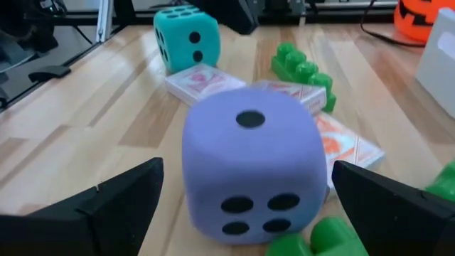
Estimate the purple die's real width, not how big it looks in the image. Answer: Approximately 0.076 m
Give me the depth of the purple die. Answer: Approximately 0.112 m
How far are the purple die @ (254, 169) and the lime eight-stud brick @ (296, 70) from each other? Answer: Approximately 0.210 m
